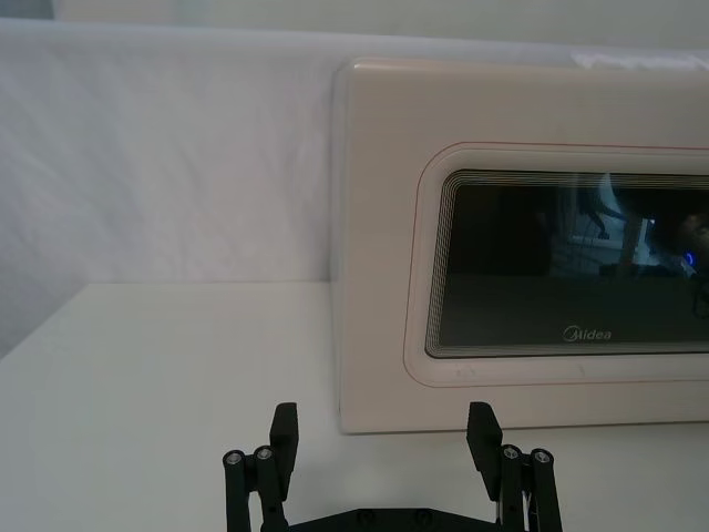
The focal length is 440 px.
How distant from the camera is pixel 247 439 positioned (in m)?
0.329

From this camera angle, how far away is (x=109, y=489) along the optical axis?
28.3 centimetres

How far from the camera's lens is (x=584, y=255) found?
272 mm

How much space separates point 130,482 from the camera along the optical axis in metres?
0.288

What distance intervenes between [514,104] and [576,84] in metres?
0.033

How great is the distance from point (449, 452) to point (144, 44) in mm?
482

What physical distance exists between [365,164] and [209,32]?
0.333m

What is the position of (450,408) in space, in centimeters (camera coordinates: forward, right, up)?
(30.6, 6.4, -10.0)

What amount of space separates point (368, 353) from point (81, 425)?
23.3 centimetres

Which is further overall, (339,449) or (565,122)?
(339,449)

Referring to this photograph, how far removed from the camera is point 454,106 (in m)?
0.223

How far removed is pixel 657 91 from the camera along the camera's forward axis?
228 mm

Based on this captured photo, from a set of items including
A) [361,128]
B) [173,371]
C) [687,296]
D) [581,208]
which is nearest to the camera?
[361,128]

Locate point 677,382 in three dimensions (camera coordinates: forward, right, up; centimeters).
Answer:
(31.2, 22.9, -8.4)

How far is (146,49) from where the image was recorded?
45.3 centimetres

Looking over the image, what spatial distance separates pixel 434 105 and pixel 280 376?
0.911 feet

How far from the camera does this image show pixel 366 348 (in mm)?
279

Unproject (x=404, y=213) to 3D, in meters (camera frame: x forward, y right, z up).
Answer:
(0.244, 0.026, 0.029)

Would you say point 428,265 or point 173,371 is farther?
point 173,371

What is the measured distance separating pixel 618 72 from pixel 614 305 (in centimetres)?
14.5

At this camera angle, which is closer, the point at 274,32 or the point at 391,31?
the point at 274,32

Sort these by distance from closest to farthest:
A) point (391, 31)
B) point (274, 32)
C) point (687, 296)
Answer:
point (687, 296), point (274, 32), point (391, 31)

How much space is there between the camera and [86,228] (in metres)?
0.523
